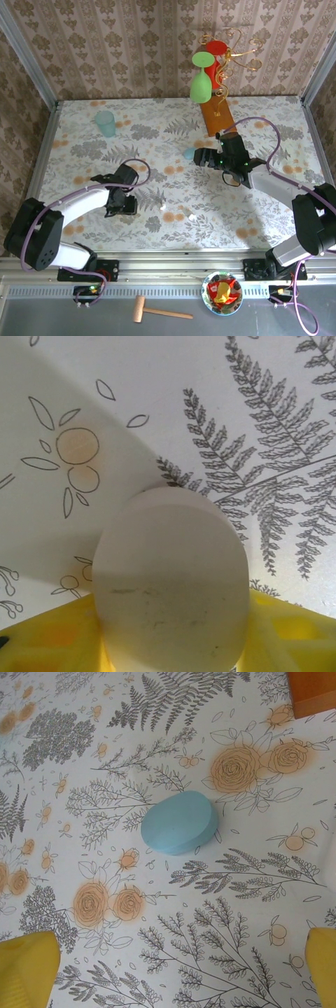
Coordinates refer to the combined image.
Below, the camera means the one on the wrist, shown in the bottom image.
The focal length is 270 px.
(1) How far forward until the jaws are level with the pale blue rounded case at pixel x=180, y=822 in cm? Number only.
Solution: 11.8
